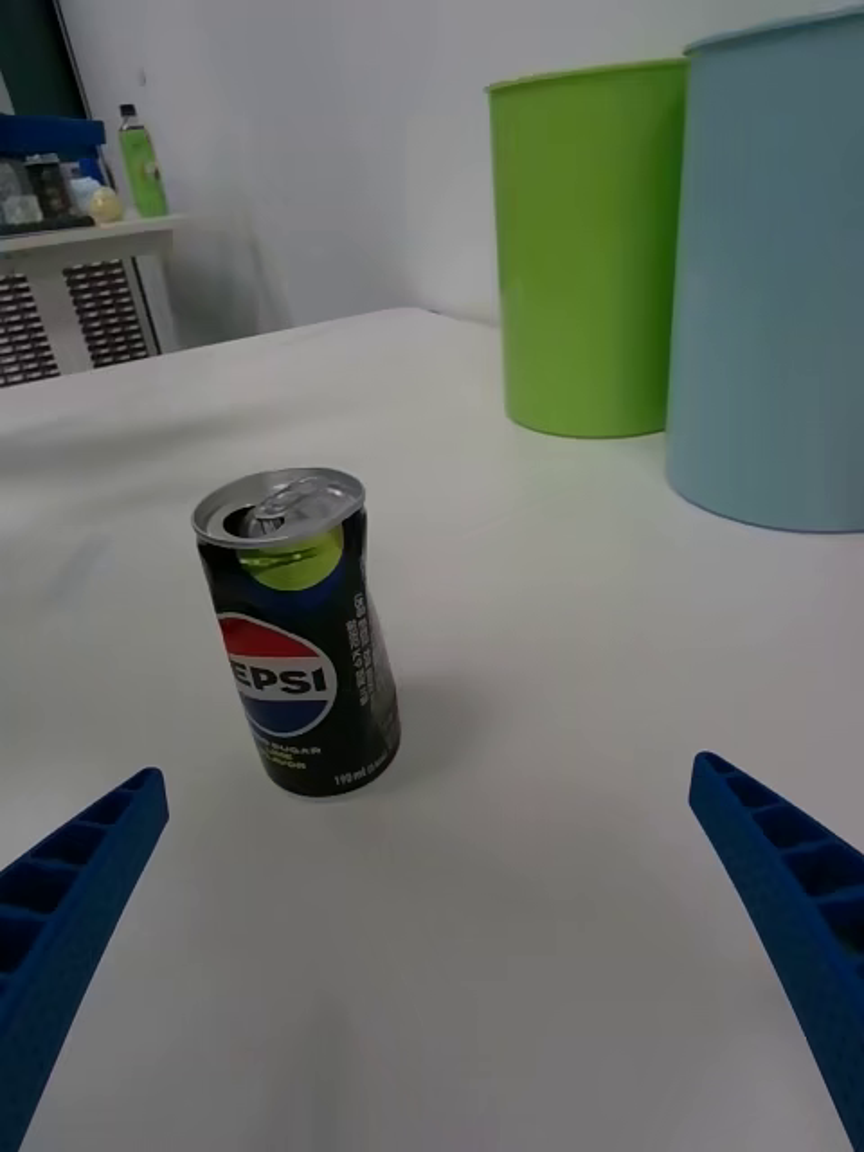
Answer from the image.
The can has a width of 1.9 inches.
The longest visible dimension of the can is 4.4 inches.
